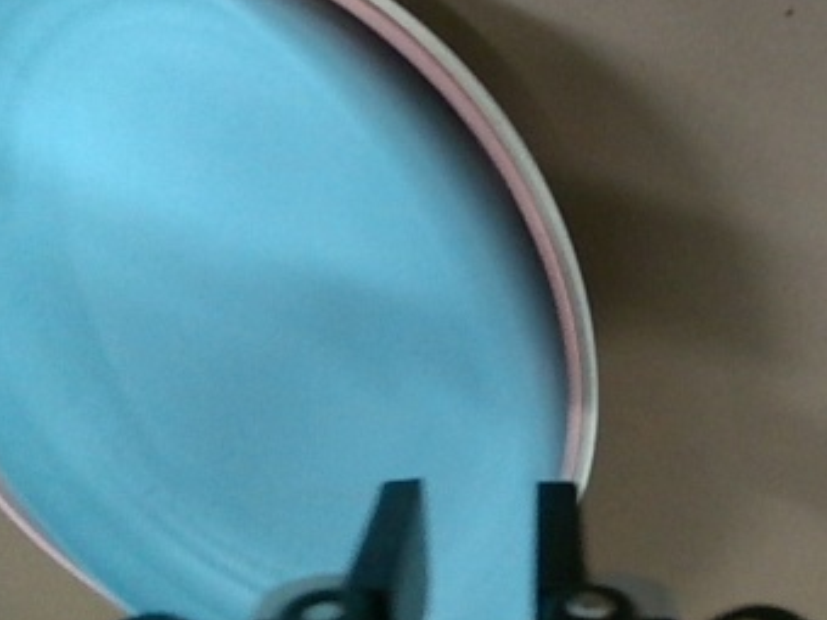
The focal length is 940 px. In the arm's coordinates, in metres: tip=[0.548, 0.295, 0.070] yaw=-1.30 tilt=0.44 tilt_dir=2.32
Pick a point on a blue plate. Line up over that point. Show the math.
Blue plate: pixel (212, 278)
Spot straight below the gripper: (561, 413)
Gap right in the image ≈ -0.098 m
Gap up in the image ≈ 0.013 m
Image right, in the arm's axes = (cos(yaw), sin(yaw)) = (cos(-1.30), sin(-1.30)) = (0.267, -0.964)
Image up, in the arm's axes = (-sin(yaw), cos(yaw)) = (0.964, 0.267)
Move = gap right × image right + gap up × image up = -0.098 × (0.267, -0.964) + 0.013 × (0.964, 0.267) = (-0.014, 0.098) m
Goal = tip + move = (0.548, 0.295) + (-0.014, 0.098) = (0.534, 0.393) m
Distance to move = √((-0.014)² + 0.098²) = 0.099 m
Lined up before moving (within 0.02 m)? 0.099 ≥ 0.02, so no
